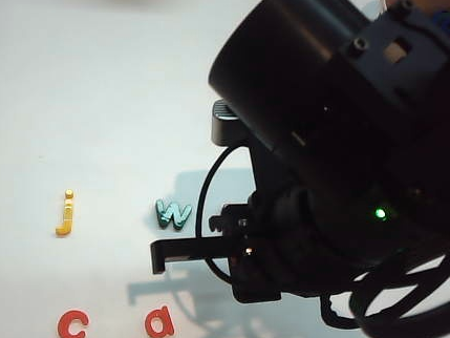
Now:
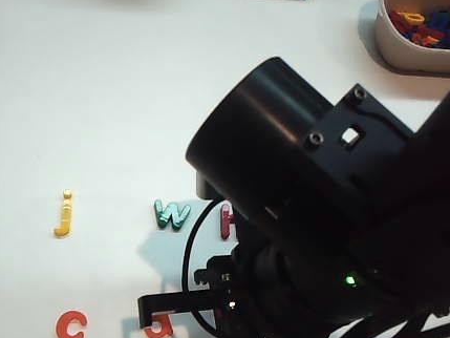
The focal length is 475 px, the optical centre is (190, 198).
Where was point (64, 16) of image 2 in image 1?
[65, 15]
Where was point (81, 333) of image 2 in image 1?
[82, 332]
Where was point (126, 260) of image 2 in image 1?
[127, 260]
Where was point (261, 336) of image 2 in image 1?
moved
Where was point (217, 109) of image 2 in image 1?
moved
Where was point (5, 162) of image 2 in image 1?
[6, 161]
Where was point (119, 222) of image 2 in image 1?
[120, 221]
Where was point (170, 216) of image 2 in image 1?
[171, 216]
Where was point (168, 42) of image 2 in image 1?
[169, 42]
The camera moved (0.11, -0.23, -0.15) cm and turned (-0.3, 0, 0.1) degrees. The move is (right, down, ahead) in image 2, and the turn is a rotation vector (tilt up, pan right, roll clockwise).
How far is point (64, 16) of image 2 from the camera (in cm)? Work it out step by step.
In image 1: (65, 15)
Lens distortion: small
Without the rotation = (65, 15) rotated by (0.3, 0, -0.1) degrees = (64, 12)
Parallax in y = 12 − 16 = -4 px, too small to triangulate
Depth ≈ 51.1 cm
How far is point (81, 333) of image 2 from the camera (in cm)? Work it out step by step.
In image 1: (82, 332)
Lens distortion: small
Without the rotation = (82, 332) rotated by (0.3, 0, -0.1) degrees = (82, 330)
Parallax in y = 330 − 333 = -3 px, too small to triangulate
Depth ≈ 36.7 cm
